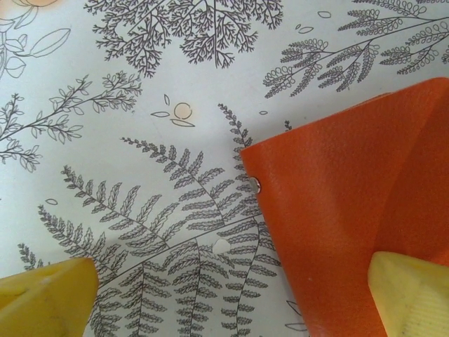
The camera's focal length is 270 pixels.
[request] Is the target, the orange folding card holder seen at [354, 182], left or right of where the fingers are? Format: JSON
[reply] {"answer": "right"}
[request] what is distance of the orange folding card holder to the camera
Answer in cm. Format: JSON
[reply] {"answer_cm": 9.4}
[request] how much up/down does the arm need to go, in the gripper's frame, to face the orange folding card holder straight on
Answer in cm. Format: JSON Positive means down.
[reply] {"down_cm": -2.7}
